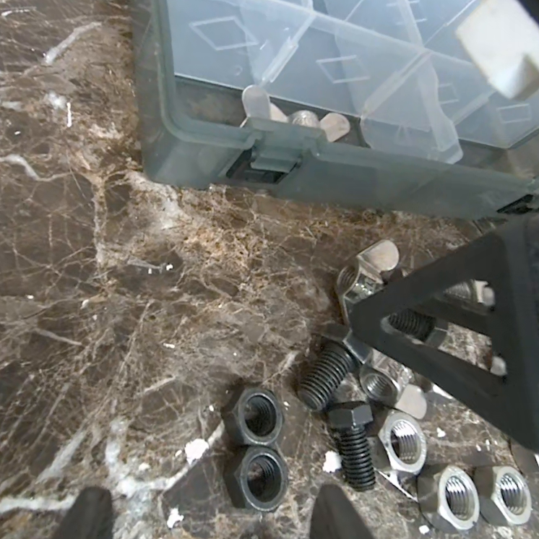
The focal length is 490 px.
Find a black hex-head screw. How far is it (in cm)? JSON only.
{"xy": [347, 417], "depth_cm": 20.2}
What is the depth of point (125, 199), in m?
0.217
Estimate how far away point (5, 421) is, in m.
0.164
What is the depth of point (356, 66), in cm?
26.2
